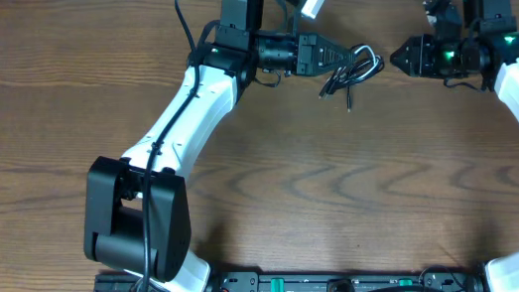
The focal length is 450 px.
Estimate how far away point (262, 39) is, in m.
0.668
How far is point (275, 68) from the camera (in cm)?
68.7
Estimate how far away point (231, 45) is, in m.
0.640
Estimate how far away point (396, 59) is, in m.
0.793
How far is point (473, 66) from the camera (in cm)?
60.1
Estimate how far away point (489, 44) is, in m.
0.571
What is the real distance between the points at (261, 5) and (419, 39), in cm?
25.6
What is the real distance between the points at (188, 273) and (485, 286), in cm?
44.1
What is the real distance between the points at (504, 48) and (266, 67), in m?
0.328
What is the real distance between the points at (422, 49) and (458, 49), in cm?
5.5
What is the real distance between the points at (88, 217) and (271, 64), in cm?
33.2
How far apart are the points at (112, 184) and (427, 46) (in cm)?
50.1
